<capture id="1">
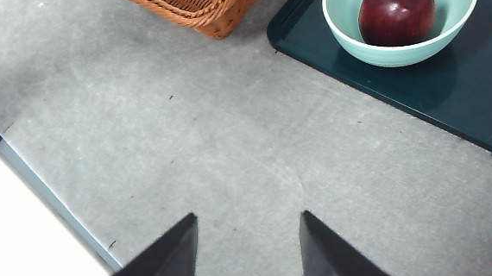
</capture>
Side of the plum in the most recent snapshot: right.
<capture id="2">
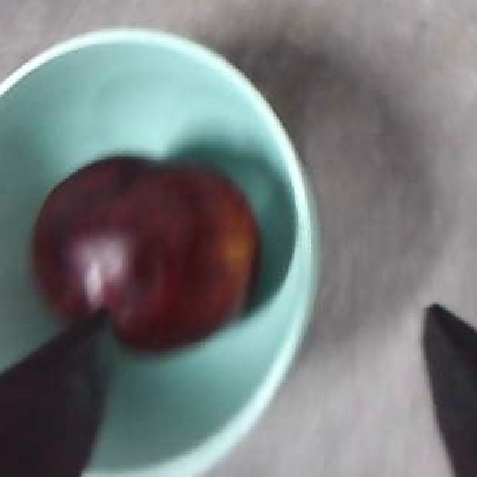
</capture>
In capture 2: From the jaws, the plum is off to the left as seen in the photo.
